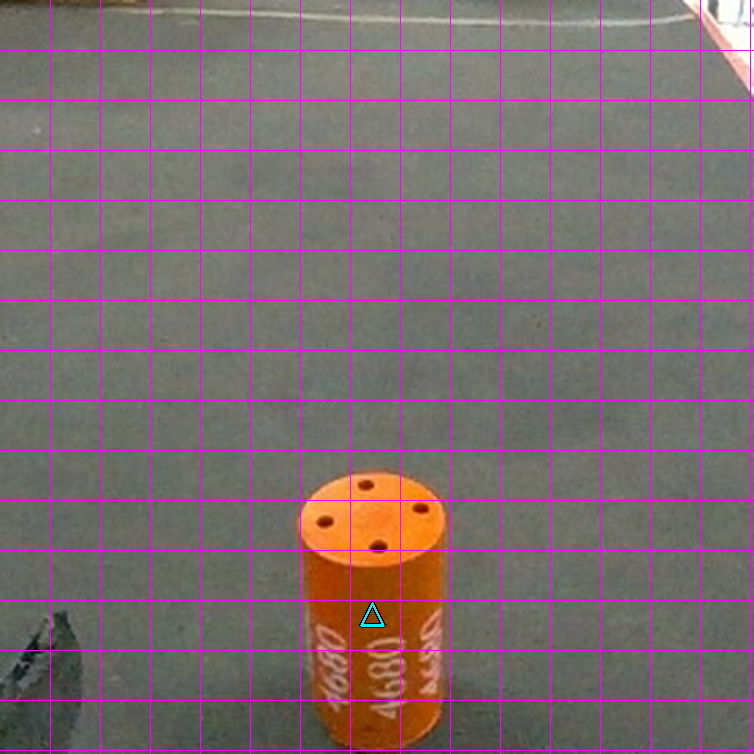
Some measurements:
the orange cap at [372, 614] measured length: 0.089 meters.
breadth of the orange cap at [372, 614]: 0.042 meters.
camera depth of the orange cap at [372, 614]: 0.316 meters.
